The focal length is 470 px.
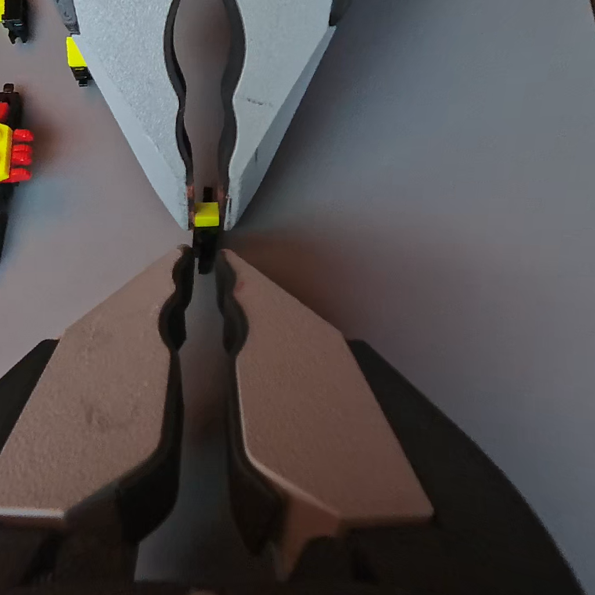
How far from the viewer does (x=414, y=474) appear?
0.074 metres

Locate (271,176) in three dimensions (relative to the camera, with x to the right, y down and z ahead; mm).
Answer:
(-12, -43, 168)

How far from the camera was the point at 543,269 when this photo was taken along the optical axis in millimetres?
176

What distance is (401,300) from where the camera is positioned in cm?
16.4

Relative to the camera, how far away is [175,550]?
0.432 ft

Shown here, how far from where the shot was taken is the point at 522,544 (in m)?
0.068

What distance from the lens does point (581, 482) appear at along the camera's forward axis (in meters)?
0.159

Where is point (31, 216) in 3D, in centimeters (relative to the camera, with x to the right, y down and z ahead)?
(-9.5, -2.8, 14.9)

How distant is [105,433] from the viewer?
0.071 meters

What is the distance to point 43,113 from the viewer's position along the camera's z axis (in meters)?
0.159

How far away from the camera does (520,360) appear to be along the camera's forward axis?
16.6cm
